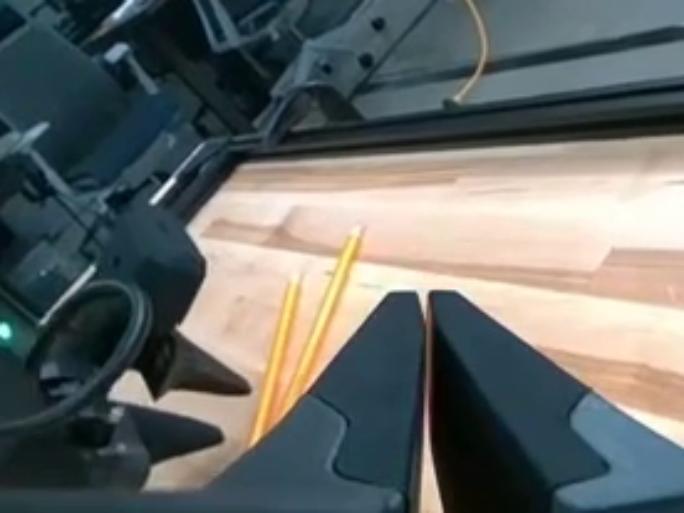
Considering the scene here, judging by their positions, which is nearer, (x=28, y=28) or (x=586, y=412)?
(x=586, y=412)

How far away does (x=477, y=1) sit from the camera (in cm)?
316.3

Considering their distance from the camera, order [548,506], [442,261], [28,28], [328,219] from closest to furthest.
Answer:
1. [548,506]
2. [442,261]
3. [328,219]
4. [28,28]

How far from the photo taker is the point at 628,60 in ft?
6.780

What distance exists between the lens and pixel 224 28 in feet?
10.364

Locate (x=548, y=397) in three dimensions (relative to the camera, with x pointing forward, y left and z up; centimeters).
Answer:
(7.5, -1.9, -1.3)

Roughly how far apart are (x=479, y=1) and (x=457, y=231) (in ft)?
9.577

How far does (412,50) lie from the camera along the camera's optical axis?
3.239m

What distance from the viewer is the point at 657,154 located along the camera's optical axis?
1.226 feet

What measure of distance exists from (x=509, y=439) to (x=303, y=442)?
0.68 inches

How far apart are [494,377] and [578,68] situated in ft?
7.544

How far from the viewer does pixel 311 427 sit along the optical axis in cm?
6.9

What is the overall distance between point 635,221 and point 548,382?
297 millimetres

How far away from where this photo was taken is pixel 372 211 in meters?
0.533

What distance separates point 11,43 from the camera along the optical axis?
3.010 m

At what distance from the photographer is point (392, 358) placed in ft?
0.274

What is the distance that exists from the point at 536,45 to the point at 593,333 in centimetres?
235.0

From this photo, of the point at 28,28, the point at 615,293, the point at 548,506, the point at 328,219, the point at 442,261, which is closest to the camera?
the point at 548,506

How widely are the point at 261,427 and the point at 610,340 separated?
20.4 centimetres

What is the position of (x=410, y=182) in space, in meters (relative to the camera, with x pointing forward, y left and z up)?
(0.526, -0.045, 0.049)

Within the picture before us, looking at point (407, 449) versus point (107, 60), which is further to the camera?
point (107, 60)

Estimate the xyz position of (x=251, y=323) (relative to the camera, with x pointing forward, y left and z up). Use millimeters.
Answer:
(541, 60, -44)

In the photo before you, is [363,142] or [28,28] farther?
[28,28]
